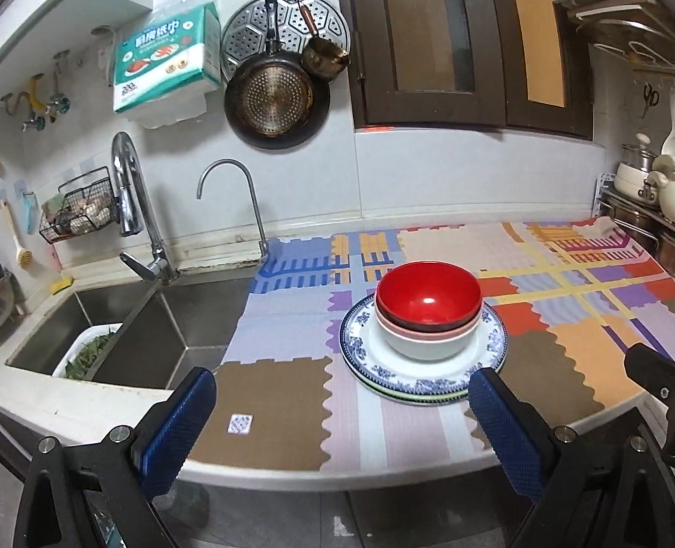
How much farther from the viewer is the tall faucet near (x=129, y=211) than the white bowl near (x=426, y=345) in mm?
111 millimeters.
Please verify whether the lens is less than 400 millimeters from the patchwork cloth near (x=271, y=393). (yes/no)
Yes.
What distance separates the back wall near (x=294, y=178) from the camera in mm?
676 millimeters.
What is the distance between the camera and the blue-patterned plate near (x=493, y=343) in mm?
340 millimeters.
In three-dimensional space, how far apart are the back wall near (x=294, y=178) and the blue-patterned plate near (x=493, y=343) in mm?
541 millimeters.
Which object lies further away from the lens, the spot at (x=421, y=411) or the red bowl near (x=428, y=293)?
The red bowl near (x=428, y=293).
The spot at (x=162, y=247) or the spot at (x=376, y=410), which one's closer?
The spot at (x=376, y=410).
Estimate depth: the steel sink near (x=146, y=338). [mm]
588 millimeters.
